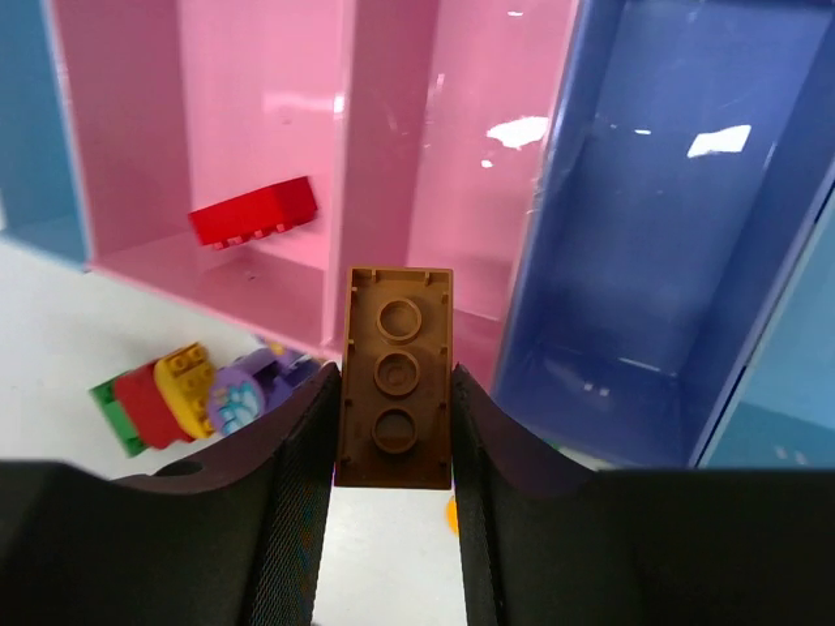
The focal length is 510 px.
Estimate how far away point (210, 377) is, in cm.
36.5
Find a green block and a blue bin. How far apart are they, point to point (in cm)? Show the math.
Green block: at (102, 394), depth: about 39.6 cm
Blue bin: at (688, 175), depth: about 20.2 cm
Difference across the image: about 37.3 cm
Depth difference = 39.6 - 20.2 = 19.4 cm
Distance = sqrt(difference across the image^2 + depth difference^2) = sqrt(37.3^2 + 19.4^2) = 42.0 cm
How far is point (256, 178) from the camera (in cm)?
29.0
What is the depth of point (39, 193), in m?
0.303
